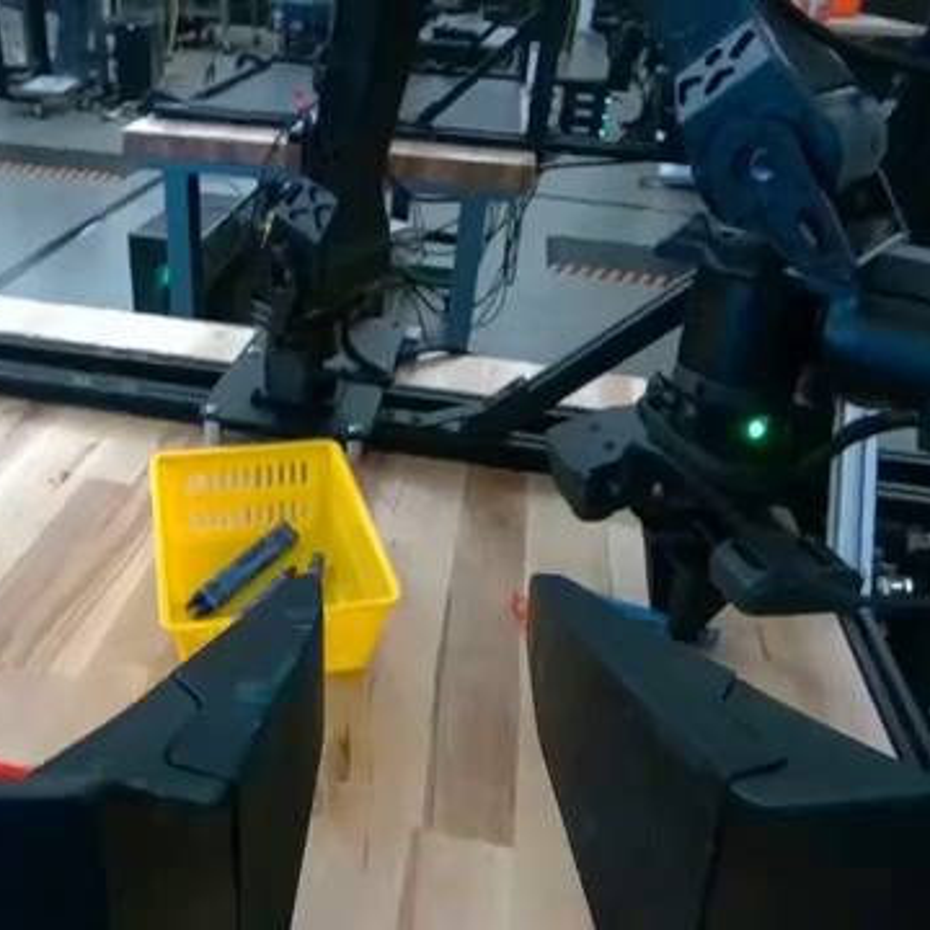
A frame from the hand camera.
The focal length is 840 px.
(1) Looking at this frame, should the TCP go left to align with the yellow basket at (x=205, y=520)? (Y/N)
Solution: Y
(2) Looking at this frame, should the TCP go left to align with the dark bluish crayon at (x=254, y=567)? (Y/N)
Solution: Y
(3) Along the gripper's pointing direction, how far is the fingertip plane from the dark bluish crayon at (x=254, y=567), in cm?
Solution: 34.0cm
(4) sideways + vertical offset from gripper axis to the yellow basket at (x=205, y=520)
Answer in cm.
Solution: left by 10.7cm; down by 14.9cm
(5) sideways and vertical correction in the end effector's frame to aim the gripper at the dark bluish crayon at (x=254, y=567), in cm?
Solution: left by 7.2cm; down by 16.1cm
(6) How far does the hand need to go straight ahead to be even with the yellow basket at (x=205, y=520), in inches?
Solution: 14.9in
